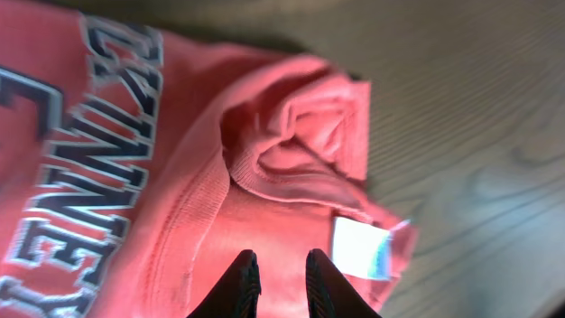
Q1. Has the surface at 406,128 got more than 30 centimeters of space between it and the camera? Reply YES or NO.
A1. NO

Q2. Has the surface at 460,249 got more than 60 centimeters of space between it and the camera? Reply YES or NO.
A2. NO

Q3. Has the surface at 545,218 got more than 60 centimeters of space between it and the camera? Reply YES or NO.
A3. NO

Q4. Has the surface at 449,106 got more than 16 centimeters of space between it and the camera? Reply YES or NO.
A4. YES

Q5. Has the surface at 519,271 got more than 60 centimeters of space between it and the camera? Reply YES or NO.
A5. NO

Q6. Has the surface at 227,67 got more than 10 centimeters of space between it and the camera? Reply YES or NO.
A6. YES

